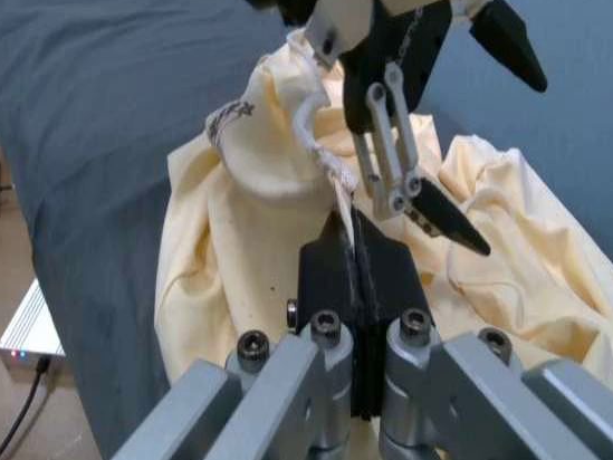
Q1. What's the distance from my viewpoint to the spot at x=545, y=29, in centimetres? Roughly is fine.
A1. 51

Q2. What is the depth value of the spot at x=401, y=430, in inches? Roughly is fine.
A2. 4

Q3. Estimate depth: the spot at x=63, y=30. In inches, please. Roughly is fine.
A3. 19

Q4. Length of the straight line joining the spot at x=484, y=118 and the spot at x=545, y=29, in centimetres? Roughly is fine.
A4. 12

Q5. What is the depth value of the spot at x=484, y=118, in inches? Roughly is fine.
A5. 23

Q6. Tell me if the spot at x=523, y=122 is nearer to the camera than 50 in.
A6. yes

